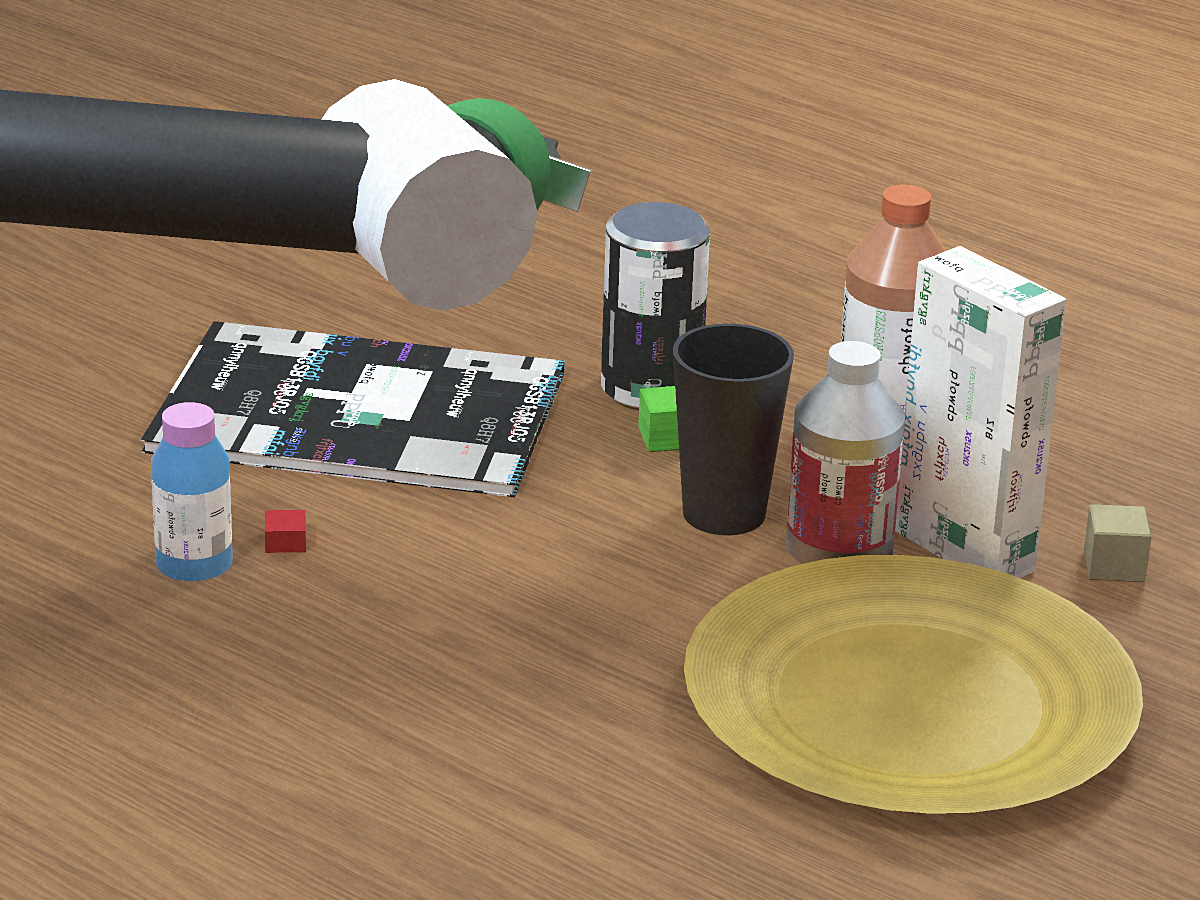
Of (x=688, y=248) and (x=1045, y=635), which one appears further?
(x=688, y=248)

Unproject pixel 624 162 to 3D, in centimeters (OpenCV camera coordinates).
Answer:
(1.8, -21.5, 239.5)

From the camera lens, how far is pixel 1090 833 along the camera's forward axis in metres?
1.69

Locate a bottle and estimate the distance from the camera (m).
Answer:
(845, 461), 1.868 m

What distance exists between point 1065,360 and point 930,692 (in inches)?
16.60

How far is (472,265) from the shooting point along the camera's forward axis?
1.49 m

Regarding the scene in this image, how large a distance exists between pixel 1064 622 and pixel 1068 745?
0.12m

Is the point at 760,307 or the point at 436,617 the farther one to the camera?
the point at 760,307

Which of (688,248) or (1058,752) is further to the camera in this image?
(688,248)

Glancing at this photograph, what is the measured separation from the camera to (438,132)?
4.830 ft

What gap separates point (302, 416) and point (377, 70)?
57.0 cm

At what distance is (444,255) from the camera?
1.48 m

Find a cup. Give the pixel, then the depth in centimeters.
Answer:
[729,422], 189.2 centimeters

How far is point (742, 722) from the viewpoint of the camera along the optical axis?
68.82 inches

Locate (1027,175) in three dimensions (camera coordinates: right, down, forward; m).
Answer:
(0.319, -0.205, 2.396)

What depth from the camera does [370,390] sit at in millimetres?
2063

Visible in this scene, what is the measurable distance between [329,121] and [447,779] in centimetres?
40.1

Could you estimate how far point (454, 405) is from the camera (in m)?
2.05

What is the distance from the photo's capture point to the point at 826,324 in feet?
7.16
